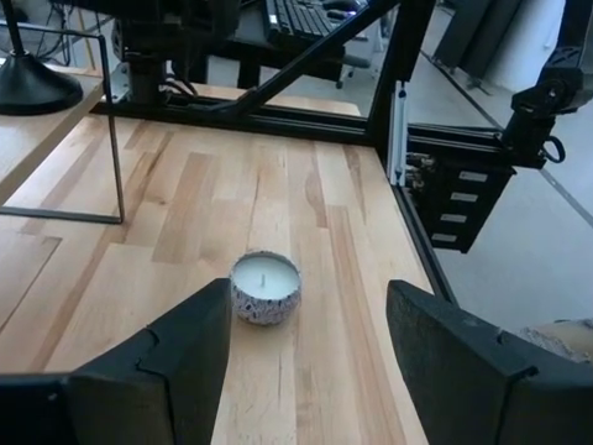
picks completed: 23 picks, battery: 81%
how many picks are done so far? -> 23 picks are done so far.
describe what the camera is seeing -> Two dark gripper fingers point toward a small white candle in a speckled holder on a wooden tabletop, with black framing and a keyboard behind it.
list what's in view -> candle, wooden tabletop, gripper fingers, black frame, keyboard, wire stand
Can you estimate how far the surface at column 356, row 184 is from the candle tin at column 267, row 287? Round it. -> 0.26 m
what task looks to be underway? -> probably picking up the candle
